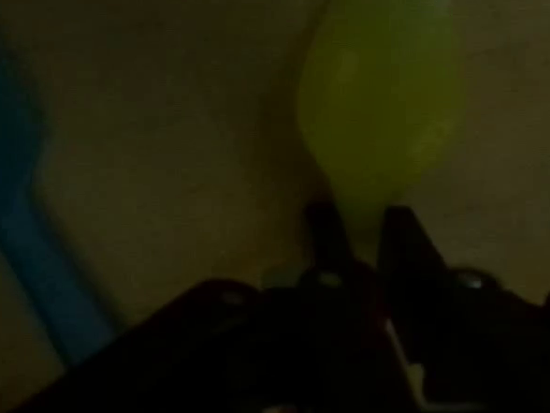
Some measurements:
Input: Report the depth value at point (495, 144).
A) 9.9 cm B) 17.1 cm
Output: B)
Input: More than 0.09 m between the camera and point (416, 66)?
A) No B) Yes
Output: B)
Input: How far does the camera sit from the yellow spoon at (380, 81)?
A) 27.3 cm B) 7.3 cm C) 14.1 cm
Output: C)
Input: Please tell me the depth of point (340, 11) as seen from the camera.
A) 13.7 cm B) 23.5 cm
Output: A)
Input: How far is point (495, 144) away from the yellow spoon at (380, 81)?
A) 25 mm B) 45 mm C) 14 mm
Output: B)
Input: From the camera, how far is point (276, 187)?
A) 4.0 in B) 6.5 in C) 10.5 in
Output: B)
